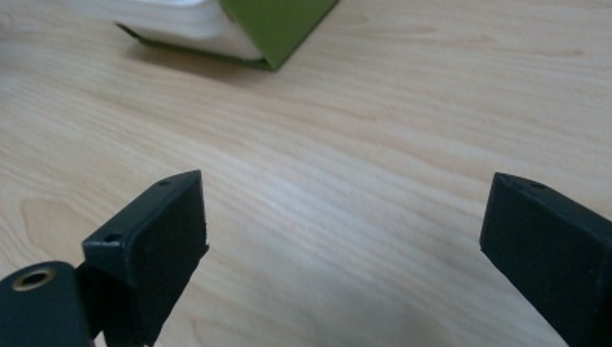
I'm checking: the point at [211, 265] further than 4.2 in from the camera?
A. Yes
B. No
A
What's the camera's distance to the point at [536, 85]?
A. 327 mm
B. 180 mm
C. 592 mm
B
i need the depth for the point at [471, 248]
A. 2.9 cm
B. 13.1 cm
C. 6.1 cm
B
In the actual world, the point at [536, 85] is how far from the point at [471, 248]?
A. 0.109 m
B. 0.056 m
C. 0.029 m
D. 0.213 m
A
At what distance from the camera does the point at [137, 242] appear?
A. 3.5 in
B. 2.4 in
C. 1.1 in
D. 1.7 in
B
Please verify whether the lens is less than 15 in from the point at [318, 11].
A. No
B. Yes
B
